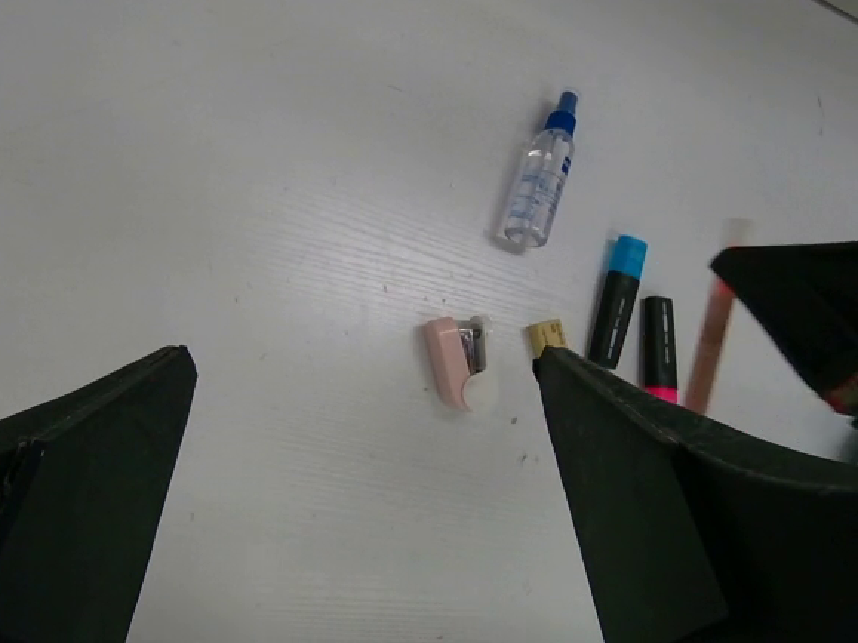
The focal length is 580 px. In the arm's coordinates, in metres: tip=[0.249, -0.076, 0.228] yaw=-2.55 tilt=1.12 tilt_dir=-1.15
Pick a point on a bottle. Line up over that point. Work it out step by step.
Bottle: at (534, 197)
Going straight down, the gripper lands at: (261, 392)
Offset right in the picture ≈ 0.182 m
Offset up in the picture ≈ 0.136 m
Picture right, in the arm's axes = (cos(yaw), sin(yaw)) = (cos(-2.55), sin(-2.55)) = (-0.830, -0.558)
Picture up, in the arm's axes = (-sin(yaw), cos(yaw)) = (0.558, -0.830)
Move = offset right × picture right + offset up × picture up = 0.182 × (-0.830, -0.558) + 0.136 × (0.558, -0.830) = (-0.075, -0.214) m
Goal = tip + move = (0.249, -0.076) + (-0.075, -0.214) = (0.174, -0.290) m
Length of the move = √((-0.075)² + (-0.214)²) = 0.227 m
Already lined up (within 0.02 m)? 0.227 ≥ 0.02, so no
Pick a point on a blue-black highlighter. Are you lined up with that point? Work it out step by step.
Blue-black highlighter: at (623, 280)
Going straight down, the gripper lands at: (261, 392)
Offset right in the picture ≈ 0.266 m
Offset up in the picture ≈ 0.085 m
Picture right, in the arm's axes = (cos(yaw), sin(yaw)) = (cos(-2.55), sin(-2.55)) = (-0.830, -0.558)
Picture up, in the arm's axes = (-sin(yaw), cos(yaw)) = (0.558, -0.830)
Move = offset right × picture right + offset up × picture up = 0.266 × (-0.830, -0.558) + 0.085 × (0.558, -0.830) = (-0.173, -0.219) m
Goal = tip + move = (0.249, -0.076) + (-0.173, -0.219) = (0.076, -0.295) m
Length of the move = √((-0.173)² + (-0.219)²) = 0.279 m
Lined up (within 0.02 m)? 0.279 ≥ 0.02, so no
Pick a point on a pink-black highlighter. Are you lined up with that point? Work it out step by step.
Pink-black highlighter: at (658, 342)
Going straight down, the gripper lands at: (261, 392)
Offset right in the picture ≈ 0.299 m
Offset up in the picture ≈ 0.039 m
Picture right, in the arm's axes = (cos(yaw), sin(yaw)) = (cos(-2.55), sin(-2.55)) = (-0.830, -0.558)
Picture up, in the arm's axes = (-sin(yaw), cos(yaw)) = (0.558, -0.830)
Move = offset right × picture right + offset up × picture up = 0.299 × (-0.830, -0.558) + 0.039 × (0.558, -0.830) = (-0.226, -0.199) m
Goal = tip + move = (0.249, -0.076) + (-0.226, -0.199) = (0.023, -0.275) m
Length of the move = √((-0.226)² + (-0.199)²) = 0.301 m
Lined up (within 0.02 m)? 0.301 ≥ 0.02, so no
